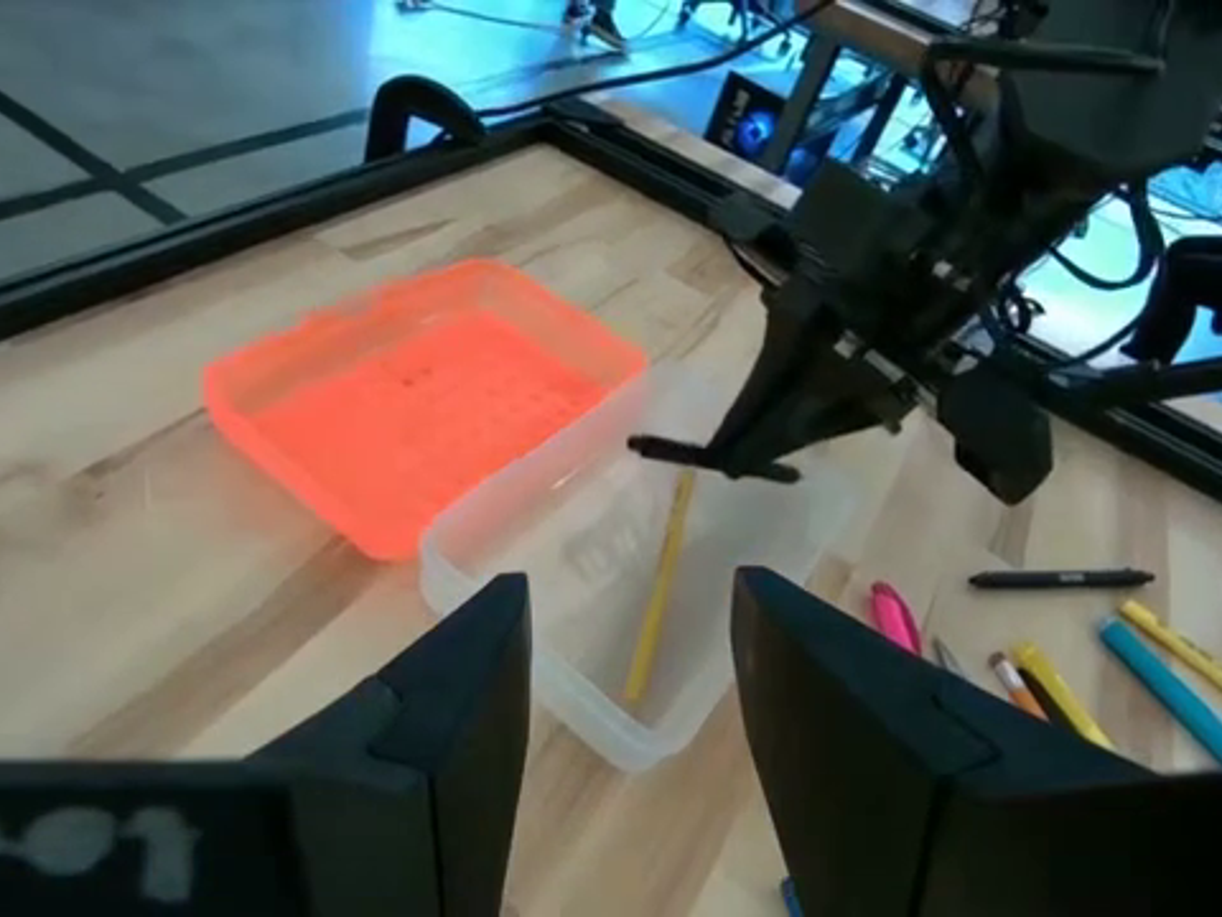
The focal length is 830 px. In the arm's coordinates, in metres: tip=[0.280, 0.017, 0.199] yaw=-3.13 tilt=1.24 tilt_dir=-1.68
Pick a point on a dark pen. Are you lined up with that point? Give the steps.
Dark pen: pixel (999, 576)
Going straight down, the gripper lands: below the image
Gap right in the image: about 0.306 m
Gap up in the image: about 0.244 m
Image right, in the arm's axes = (cos(yaw), sin(yaw)) = (cos(-3.13), sin(-3.13)) = (-1.000, -0.012)
Image up, in the arm's axes = (-sin(yaw), cos(yaw)) = (0.012, -1.000)
Move = gap right * image right + gap up * image up = 0.306 * (-1.000, -0.012) + 0.244 * (0.012, -1.000) = (-0.303, -0.248) m
Target = tip + move = (0.280, 0.017) + (-0.303, -0.248) = (-0.023, -0.231) m
Length of the move = sqrt((-0.303)^2 + (-0.248)^2) = 0.392 m
Lined up (within 0.02 m)? 0.392 >= 0.02, so no
